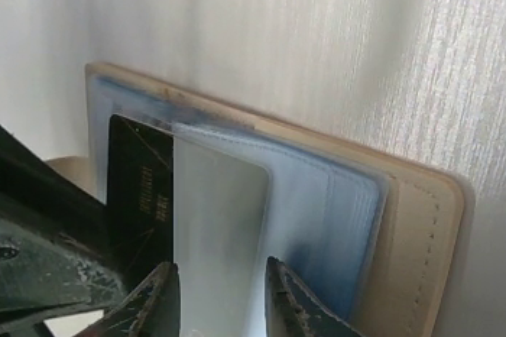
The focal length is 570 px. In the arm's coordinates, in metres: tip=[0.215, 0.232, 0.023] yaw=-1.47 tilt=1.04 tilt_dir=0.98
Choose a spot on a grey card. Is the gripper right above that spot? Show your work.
Grey card: at (221, 227)
Spot straight below the gripper: (257, 263)
Offset right in the picture ≈ -0.013 m
Offset up in the picture ≈ 0.006 m
Picture right, in the arm's axes = (cos(yaw), sin(yaw)) = (cos(-1.47), sin(-1.47)) = (0.101, -0.995)
Picture up, in the arm's axes = (-sin(yaw), cos(yaw)) = (0.995, 0.101)
Move = offset right * picture right + offset up * picture up = -0.013 * (0.101, -0.995) + 0.006 * (0.995, 0.101) = (0.005, 0.014) m
Goal = tip + move = (0.215, 0.232) + (0.005, 0.014) = (0.220, 0.246) m
Length of the move = sqrt(0.005^2 + 0.014^2) = 0.015 m
Lined up (within 0.02 m)? 0.015 < 0.02, so yes
